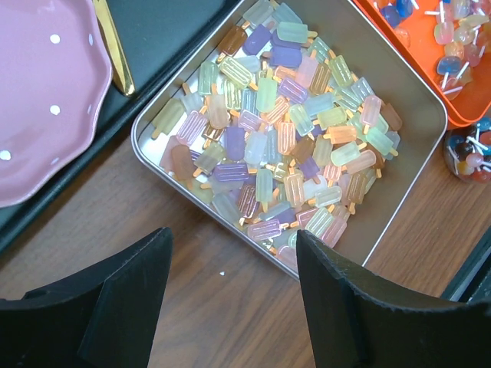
Is the silver tin at [418, 146] left or right of the robot hand?
[a] left [b] right
[b]
Is the black tray at [153, 45] left or right of the robot hand?
[a] right [b] left
[b]
Approach-axis distance from fingertips to the silver tin at [418, 146], please.
[a] 16.9 centimetres [b] 24.5 centimetres [c] 35.7 centimetres [d] 11.6 centimetres
[d]
Give the depth of the black tray at [153, 45] relative to the camera.
[a] 14.5 centimetres [b] 23.0 centimetres [c] 9.1 centimetres [d] 36.4 centimetres
[b]
